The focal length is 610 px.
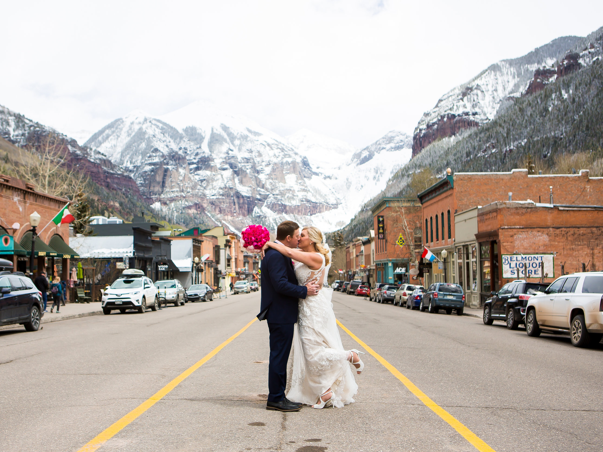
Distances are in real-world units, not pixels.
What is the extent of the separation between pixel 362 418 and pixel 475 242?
3473 cm

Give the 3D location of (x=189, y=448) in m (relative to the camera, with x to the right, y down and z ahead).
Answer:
(-0.96, 1.90, 5.24)

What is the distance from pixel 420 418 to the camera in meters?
6.43

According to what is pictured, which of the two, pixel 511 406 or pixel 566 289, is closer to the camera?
pixel 511 406

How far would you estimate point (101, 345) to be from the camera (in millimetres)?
13955

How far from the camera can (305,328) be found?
22.3 feet

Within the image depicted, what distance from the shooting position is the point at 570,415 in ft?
22.1

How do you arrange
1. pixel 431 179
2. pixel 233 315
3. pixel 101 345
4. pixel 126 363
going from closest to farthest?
1. pixel 126 363
2. pixel 101 345
3. pixel 233 315
4. pixel 431 179

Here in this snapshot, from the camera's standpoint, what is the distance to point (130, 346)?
538 inches

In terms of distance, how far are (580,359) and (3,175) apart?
92.7 ft

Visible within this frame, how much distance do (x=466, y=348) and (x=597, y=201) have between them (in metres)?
35.0

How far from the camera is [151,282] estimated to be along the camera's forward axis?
106 ft

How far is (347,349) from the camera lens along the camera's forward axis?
12944mm

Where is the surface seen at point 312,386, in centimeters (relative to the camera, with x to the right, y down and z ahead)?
(12, 180, 684)

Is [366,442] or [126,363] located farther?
[126,363]

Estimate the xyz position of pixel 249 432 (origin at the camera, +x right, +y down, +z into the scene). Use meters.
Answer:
(-0.50, 1.96, 5.79)

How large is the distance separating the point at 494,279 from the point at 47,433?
107 feet

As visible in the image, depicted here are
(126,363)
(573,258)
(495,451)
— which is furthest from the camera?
(573,258)

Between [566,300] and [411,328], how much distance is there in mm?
5630

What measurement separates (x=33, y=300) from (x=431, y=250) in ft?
133

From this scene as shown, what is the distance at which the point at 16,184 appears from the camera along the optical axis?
31.9 meters

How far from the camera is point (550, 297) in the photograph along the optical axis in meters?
16.1

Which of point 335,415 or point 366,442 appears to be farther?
point 335,415
